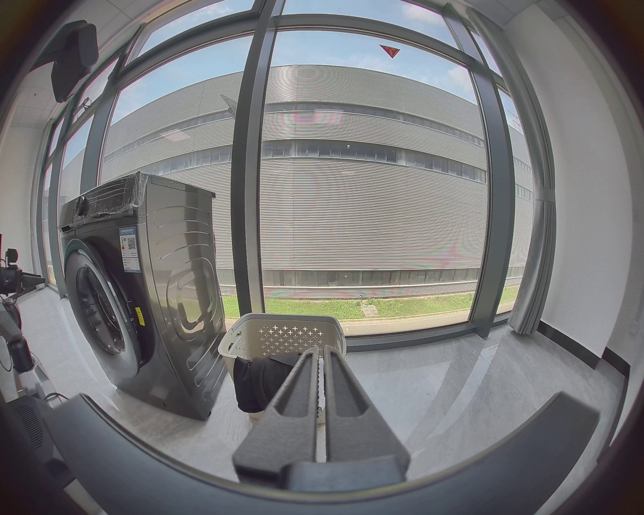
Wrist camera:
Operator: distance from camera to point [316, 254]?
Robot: 855 mm.
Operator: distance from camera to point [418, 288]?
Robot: 924 mm.
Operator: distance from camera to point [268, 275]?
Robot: 869 mm.
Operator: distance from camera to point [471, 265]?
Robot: 919 mm.
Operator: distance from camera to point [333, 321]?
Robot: 630 mm.
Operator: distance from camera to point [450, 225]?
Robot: 859 mm.
